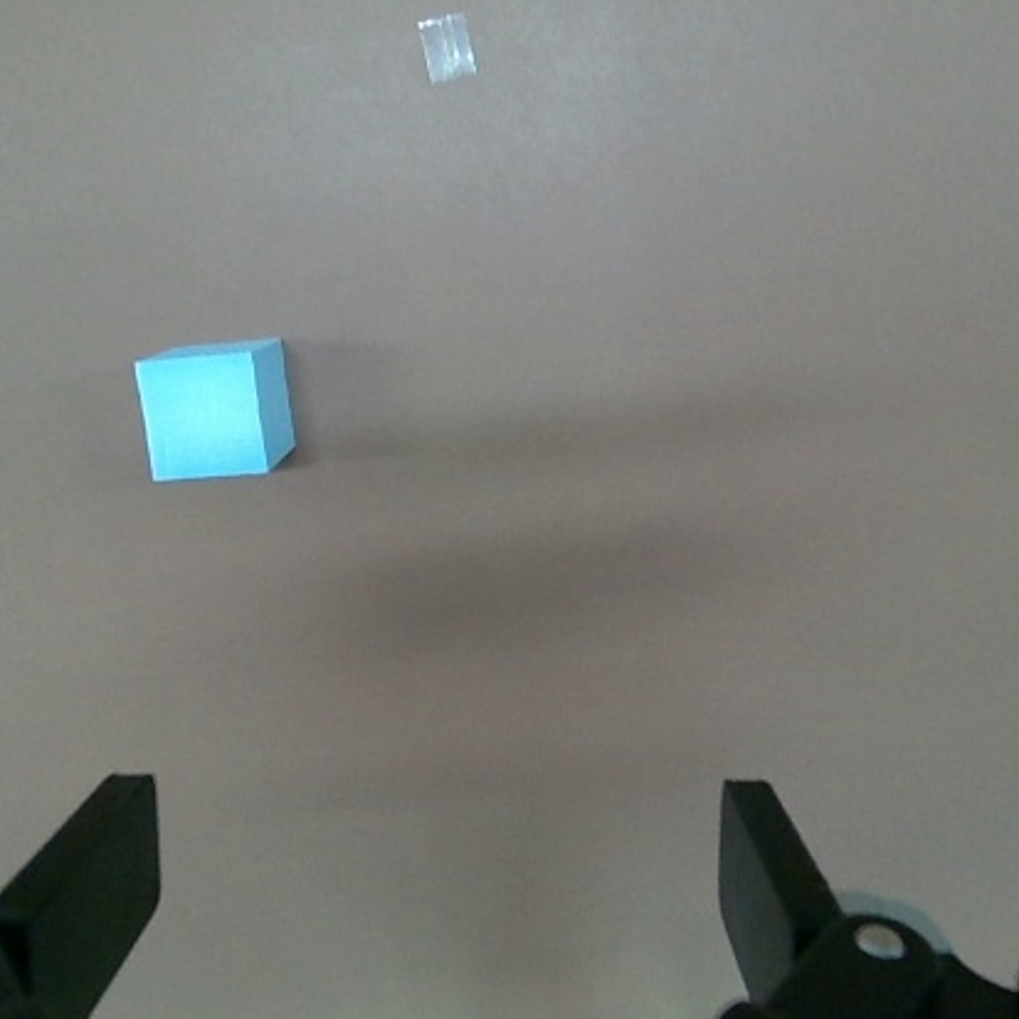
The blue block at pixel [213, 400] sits 0.475 meters from the camera.
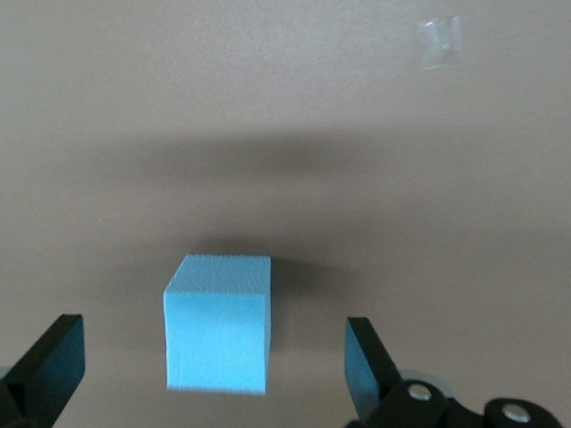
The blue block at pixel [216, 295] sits 0.246 meters from the camera.
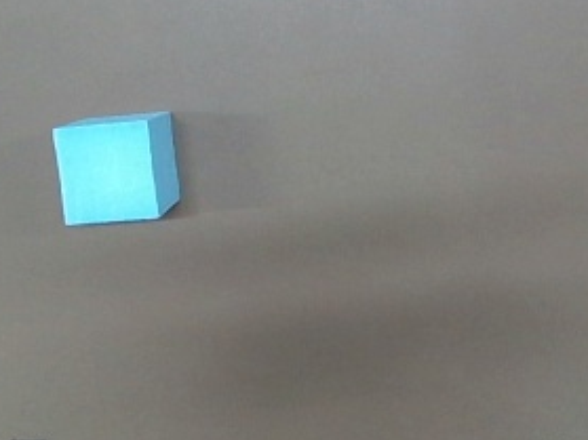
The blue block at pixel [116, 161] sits 0.501 meters from the camera.
